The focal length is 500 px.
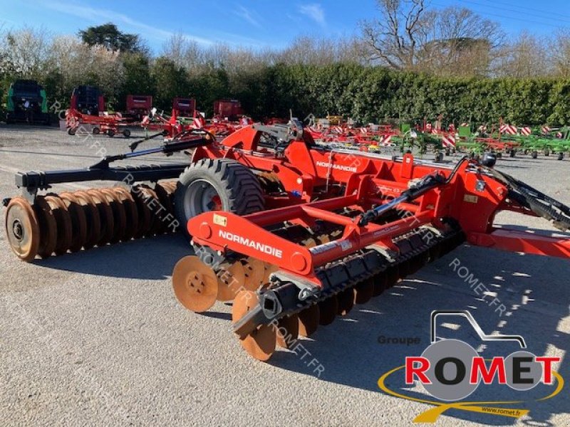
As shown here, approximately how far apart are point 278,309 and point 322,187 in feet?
9.64

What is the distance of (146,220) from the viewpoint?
5.70 meters

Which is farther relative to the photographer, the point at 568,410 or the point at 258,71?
the point at 258,71

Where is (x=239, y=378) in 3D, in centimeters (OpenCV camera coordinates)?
(-28, 102, 305)

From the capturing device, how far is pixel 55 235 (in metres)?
4.83

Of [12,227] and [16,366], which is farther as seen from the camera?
[12,227]

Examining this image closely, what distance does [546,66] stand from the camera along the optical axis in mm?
29875

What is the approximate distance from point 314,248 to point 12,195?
6.32 metres

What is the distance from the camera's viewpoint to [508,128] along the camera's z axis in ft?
68.2

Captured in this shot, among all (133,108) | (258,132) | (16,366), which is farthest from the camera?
(133,108)

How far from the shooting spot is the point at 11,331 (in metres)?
3.47

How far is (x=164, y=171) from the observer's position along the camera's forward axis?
628 cm

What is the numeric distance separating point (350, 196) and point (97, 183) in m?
5.64

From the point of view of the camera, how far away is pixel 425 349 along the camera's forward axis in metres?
3.50

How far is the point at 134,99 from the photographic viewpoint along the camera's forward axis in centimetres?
2292

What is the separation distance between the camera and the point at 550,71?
29.2m

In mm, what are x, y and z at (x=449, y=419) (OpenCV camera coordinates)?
(924, 1156, 2775)

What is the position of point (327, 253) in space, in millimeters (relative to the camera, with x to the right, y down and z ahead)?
(273, 260, 3193)

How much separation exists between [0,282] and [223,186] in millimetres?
2147

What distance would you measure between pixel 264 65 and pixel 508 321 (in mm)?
29250

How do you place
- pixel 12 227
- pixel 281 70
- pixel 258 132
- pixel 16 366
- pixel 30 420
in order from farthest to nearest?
pixel 281 70, pixel 258 132, pixel 12 227, pixel 16 366, pixel 30 420

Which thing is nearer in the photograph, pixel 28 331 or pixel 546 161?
pixel 28 331

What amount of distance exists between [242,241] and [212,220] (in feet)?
1.03
